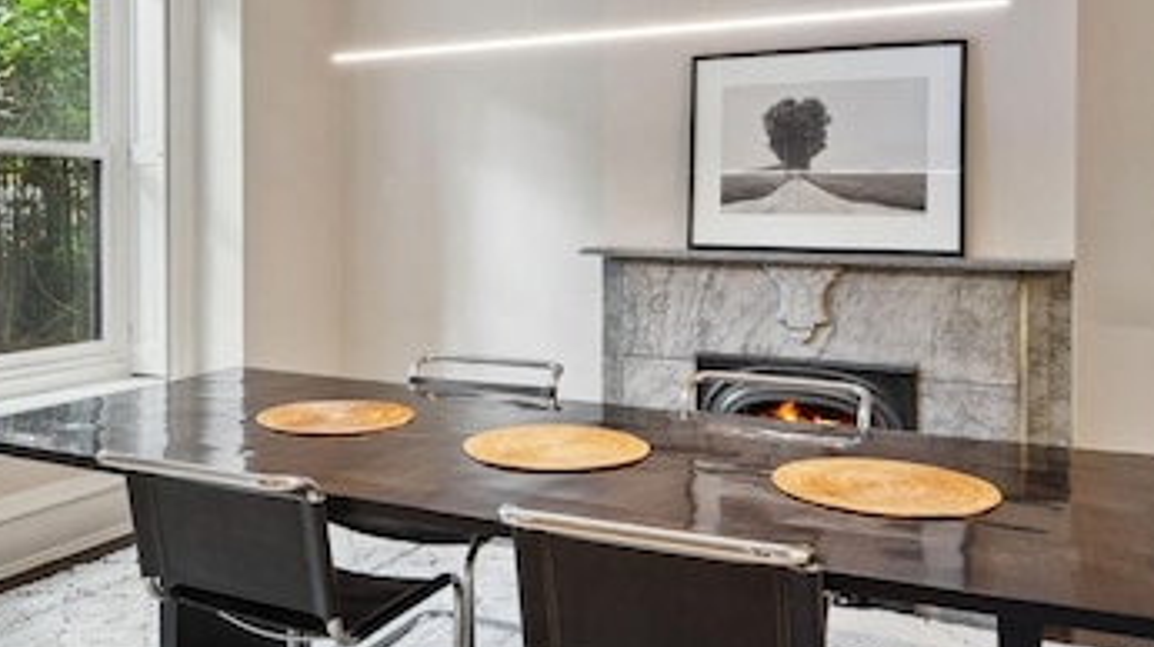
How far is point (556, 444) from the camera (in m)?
2.343
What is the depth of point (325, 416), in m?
2.670
